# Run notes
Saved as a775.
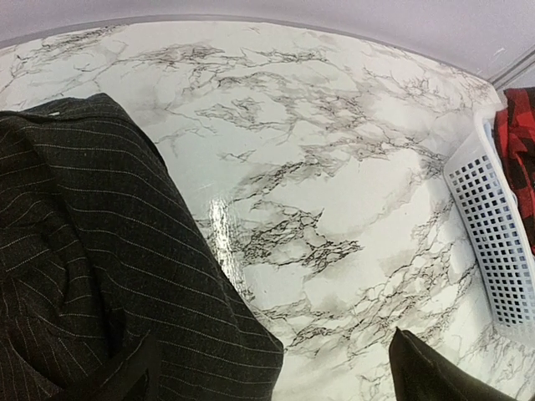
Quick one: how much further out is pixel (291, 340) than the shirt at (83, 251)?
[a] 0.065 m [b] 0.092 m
[b]
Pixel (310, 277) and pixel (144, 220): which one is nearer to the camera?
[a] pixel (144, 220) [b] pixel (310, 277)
[a]
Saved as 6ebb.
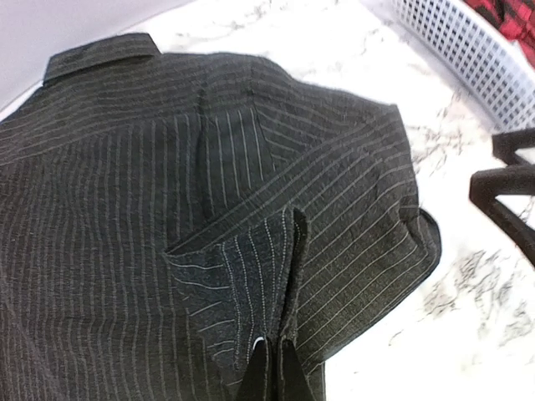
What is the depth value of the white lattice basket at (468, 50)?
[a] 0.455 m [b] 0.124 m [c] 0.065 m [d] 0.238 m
[d]
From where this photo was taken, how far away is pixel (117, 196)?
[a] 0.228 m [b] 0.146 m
[a]
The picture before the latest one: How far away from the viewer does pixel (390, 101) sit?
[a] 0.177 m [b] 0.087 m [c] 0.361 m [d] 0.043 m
[c]
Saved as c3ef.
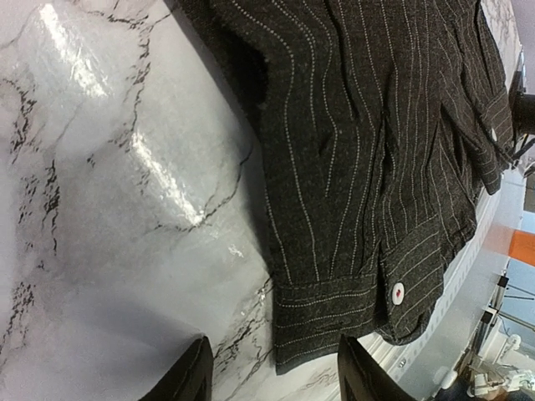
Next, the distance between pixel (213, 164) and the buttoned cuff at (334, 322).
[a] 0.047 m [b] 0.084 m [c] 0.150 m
[b]
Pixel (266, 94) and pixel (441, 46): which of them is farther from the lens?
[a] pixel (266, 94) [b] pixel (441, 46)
[b]
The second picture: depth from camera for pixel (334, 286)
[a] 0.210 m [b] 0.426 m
[a]
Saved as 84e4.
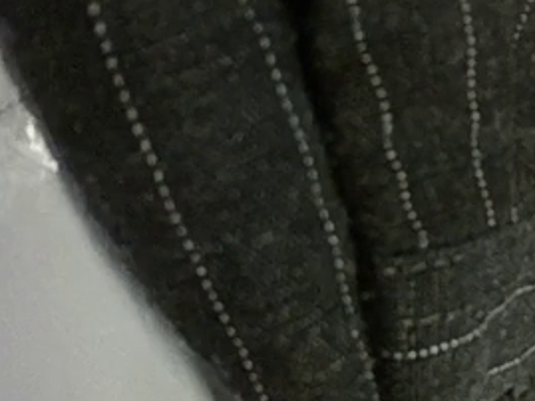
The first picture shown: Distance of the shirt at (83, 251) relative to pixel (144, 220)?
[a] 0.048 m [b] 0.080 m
[a]
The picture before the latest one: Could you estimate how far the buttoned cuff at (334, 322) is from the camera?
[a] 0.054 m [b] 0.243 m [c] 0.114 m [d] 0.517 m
[c]
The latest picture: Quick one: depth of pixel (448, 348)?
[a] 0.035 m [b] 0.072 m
[b]
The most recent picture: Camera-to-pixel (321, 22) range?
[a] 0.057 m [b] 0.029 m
[a]
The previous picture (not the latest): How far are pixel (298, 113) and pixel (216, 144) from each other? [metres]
0.026 m.
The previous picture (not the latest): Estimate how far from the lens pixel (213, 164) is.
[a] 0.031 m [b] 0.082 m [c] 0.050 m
[b]
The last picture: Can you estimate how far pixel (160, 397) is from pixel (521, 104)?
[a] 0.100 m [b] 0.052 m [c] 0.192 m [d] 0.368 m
[b]
